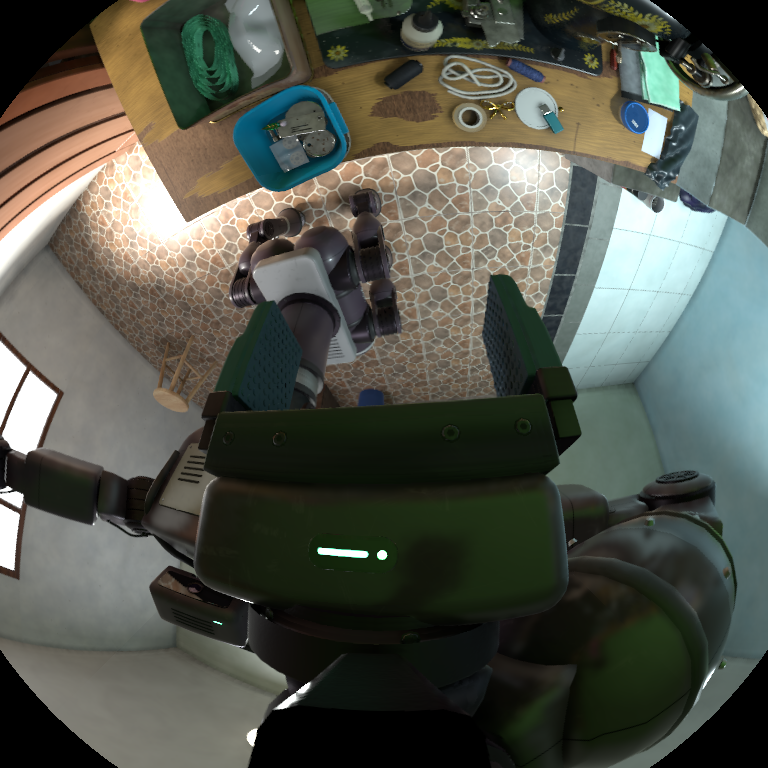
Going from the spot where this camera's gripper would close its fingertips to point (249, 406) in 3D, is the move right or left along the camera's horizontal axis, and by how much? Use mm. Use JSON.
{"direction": "left", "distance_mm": 50}

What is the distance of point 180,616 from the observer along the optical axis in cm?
20.9

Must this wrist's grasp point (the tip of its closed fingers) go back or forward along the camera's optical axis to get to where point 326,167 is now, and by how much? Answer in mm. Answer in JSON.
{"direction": "forward", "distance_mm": 133}

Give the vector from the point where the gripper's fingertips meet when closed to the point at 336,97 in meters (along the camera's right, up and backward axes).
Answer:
(-0.060, 0.329, -0.091)

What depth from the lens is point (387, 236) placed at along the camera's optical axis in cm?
113.7

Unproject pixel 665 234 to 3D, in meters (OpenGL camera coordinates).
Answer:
(1.553, 0.825, -0.825)

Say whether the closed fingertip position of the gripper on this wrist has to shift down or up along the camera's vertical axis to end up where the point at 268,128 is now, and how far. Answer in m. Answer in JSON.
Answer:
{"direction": "up", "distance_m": 0.295}

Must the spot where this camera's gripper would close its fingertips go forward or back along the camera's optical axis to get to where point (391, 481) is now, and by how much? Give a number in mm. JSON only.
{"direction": "back", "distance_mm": 67}

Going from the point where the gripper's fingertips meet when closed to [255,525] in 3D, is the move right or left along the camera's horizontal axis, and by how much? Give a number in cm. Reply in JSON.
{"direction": "left", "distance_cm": 3.0}

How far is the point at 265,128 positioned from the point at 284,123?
0.029 m

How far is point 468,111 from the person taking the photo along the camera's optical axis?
8.99 inches

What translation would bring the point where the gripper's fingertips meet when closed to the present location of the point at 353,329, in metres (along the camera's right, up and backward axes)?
(-0.095, 0.139, -0.742)

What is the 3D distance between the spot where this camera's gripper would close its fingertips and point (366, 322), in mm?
749

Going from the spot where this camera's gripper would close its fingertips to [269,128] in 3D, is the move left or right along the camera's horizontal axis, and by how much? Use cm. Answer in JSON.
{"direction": "left", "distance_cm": 14.6}

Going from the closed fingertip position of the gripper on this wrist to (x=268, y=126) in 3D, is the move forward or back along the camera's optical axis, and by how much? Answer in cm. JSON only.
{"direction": "forward", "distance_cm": 10.3}

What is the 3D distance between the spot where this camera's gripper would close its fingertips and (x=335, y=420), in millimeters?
72

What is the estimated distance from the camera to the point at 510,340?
0.090 meters

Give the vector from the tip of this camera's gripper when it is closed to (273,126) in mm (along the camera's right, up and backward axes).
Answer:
(-140, 295, -104)
